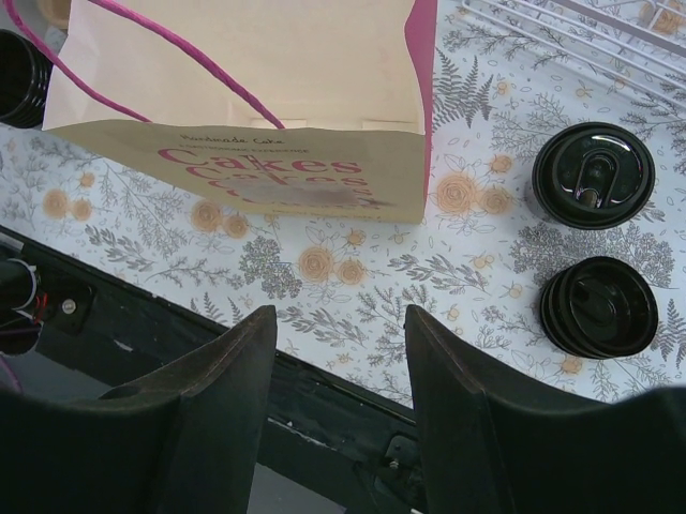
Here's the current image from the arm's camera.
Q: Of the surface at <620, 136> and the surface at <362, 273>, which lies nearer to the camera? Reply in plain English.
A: It looks like the surface at <620, 136> is nearer.
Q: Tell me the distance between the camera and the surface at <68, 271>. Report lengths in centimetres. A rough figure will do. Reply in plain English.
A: 54 centimeters, roughly.
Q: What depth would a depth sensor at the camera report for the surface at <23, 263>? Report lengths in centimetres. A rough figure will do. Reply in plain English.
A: I'd say 53 centimeters.
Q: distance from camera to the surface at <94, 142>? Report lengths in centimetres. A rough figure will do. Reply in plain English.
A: Around 25 centimeters.
